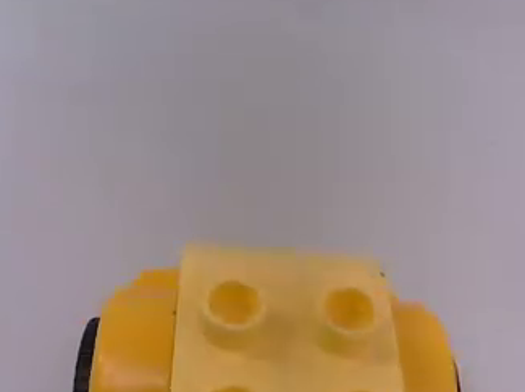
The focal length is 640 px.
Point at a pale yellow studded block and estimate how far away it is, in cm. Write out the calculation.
Pixel: (286, 389)
Opposite edges: (172, 367), (400, 372)
Span in pixels = sqrt((400 - 172)^2 + (372 - 367)^2) = 228 px
Actual span: about 2.9 cm
Depth = focal length * actual span / span in pixels = 640 * 2.9 / 228 = 8.1 cm
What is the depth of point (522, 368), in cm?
13.8
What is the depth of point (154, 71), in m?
0.189
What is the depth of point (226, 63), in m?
0.197
